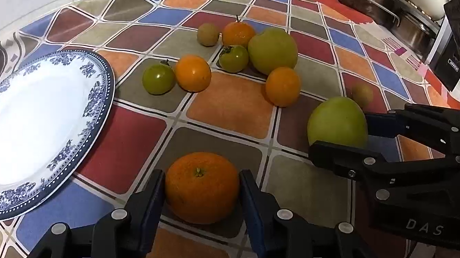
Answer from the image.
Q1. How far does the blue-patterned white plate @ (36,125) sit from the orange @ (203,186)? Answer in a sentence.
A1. The segment joining the orange @ (203,186) and the blue-patterned white plate @ (36,125) has a length of 6.8 inches.

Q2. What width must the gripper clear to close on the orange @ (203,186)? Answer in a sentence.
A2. The estimated width of the orange @ (203,186) is 1.5 inches.

